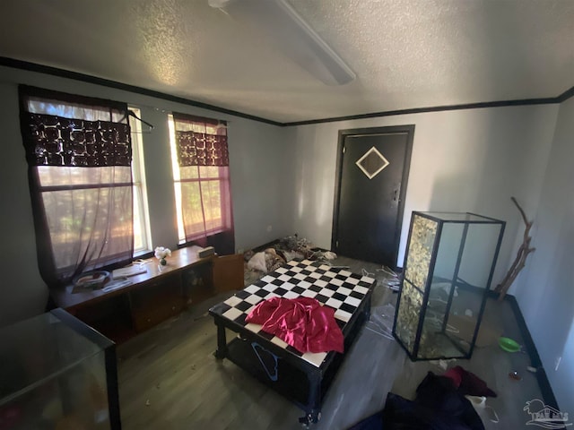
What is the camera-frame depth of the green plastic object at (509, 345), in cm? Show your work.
Opposite edges: (498, 341), (520, 349)
Actual size across the view ≈ 19.6 cm
Apparent size = √((520 - 498)² + (349 - 341)²) = 23 px
Focal length ≈ 230 px
Depth = focal length × actual size / apparent size = 230 × 19.6 / 23 = 196.0 cm
